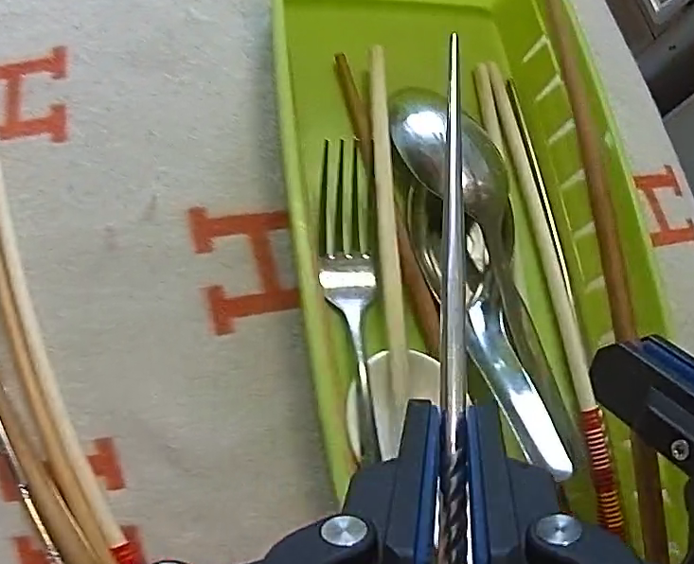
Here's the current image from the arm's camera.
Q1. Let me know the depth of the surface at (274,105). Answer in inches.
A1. 8.4

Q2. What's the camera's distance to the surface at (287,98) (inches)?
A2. 6.3

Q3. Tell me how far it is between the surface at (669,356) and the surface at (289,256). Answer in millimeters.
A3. 125

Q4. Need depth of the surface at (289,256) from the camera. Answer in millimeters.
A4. 199

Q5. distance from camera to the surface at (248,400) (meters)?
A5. 0.184

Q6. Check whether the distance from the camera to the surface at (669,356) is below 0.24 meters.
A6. yes

